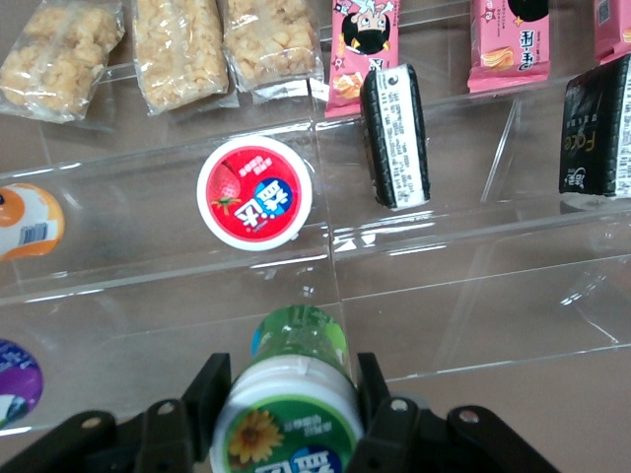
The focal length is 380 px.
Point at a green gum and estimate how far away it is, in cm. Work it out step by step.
Location: (291, 393)
Endpoints: (231, 388), (356, 388)
Span in pixels = 356 - 231 = 125 px
Actual span ≈ 4.4 cm
Depth = focal length × actual span / span in pixels = 380 × 4.4 / 125 = 13.4 cm
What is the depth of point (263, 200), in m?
0.18
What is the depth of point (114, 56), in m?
0.33
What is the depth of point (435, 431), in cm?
10.1
